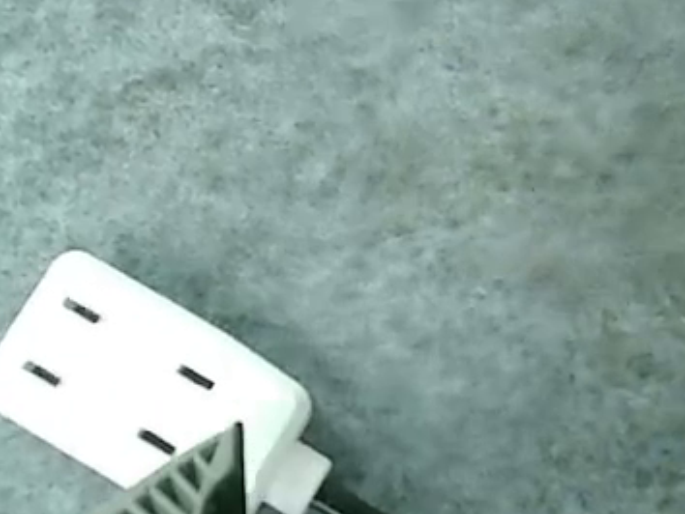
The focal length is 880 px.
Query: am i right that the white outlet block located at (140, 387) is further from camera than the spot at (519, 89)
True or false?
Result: false
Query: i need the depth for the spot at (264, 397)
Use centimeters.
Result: About 11.5 centimeters from the camera.
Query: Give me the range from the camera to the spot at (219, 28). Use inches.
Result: Roughly 5.6 inches from the viewpoint.
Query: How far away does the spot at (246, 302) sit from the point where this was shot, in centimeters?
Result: Depth: 13.4 centimeters.
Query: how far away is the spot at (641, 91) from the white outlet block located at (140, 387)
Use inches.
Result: Best guess: 3.5 inches.
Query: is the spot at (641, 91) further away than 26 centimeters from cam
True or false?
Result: false
